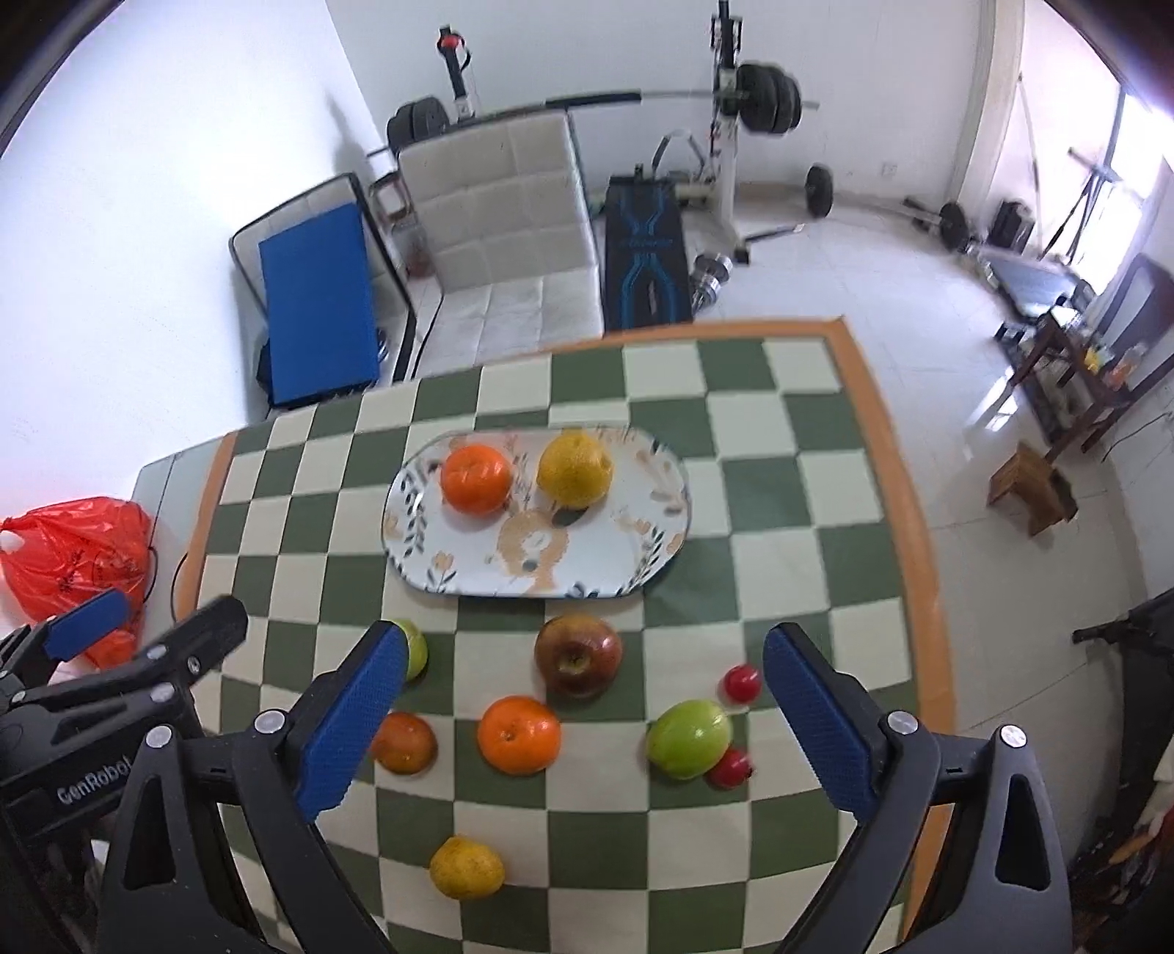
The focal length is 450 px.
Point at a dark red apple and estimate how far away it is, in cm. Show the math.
Location: (577, 650)
Edges: (535, 641), (618, 668)
Span in the image = √((618 − 535)² + (668 − 641)²) = 87 px
True span ≈ 6.2 cm
Depth = focal length × true span ÷ span in the image = 450 × 6.2 ÷ 87 = 32.1 cm
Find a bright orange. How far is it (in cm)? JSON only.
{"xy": [519, 733], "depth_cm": 28.9}
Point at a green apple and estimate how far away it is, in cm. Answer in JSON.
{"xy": [690, 737], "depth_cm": 27.3}
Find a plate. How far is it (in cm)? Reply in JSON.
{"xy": [540, 551], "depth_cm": 38.8}
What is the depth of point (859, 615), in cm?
32.8
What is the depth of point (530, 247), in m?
0.960
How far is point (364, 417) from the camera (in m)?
0.499
